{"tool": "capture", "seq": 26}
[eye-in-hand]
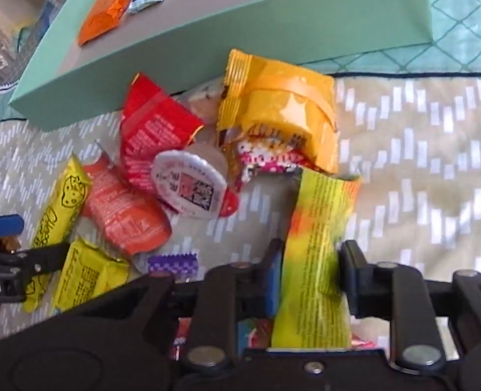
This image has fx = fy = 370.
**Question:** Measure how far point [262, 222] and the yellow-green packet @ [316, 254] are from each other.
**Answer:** approximately 7.4 cm

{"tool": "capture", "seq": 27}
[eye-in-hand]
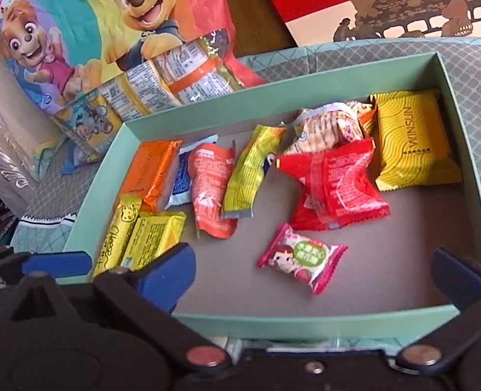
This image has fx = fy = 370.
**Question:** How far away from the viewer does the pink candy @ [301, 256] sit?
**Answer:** approximately 27.7 cm

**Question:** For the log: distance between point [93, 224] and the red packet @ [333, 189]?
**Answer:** approximately 27.6 cm

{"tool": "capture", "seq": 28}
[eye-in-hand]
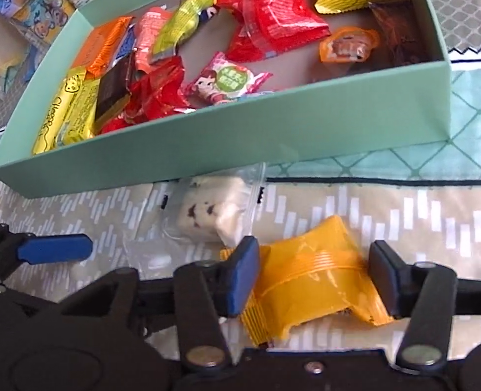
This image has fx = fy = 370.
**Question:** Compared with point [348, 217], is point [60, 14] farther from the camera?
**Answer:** yes

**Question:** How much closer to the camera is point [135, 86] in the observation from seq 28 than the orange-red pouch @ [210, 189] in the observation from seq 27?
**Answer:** 8.5 cm

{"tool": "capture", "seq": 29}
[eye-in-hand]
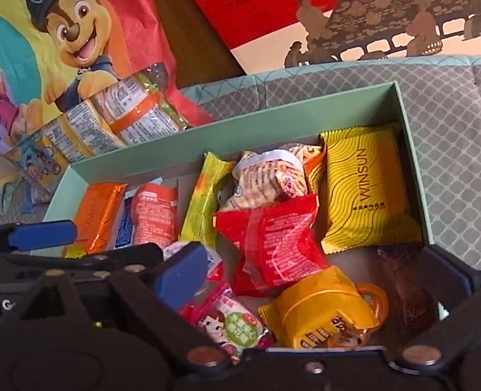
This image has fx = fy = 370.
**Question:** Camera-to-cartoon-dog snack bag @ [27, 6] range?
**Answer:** approximately 32.6 cm

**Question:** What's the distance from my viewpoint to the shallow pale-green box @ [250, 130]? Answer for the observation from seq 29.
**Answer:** approximately 33.1 cm

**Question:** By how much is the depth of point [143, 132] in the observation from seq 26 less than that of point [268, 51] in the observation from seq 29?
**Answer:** 15.4 cm

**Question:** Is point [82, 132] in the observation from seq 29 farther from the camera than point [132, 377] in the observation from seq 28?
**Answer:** yes

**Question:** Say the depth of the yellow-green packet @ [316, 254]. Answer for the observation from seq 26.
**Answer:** approximately 13.0 cm

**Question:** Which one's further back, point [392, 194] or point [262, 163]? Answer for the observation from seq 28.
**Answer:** point [262, 163]

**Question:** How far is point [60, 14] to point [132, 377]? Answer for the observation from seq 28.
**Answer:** approximately 50.9 cm

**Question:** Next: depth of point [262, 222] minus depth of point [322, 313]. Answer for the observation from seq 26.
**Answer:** approximately 8.2 cm

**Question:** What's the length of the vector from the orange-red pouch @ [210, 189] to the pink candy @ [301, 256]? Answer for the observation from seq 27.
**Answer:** approximately 12.4 cm

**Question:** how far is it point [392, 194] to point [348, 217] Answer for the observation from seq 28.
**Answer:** approximately 2.6 cm

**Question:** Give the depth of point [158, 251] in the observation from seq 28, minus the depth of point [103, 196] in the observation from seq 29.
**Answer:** -17.1 cm

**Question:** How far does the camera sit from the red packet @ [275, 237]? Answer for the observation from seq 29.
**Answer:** approximately 24.9 cm

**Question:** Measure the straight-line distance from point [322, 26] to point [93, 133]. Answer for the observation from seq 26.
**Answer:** approximately 22.0 cm

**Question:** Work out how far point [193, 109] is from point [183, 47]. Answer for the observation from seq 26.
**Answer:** approximately 4.3 cm

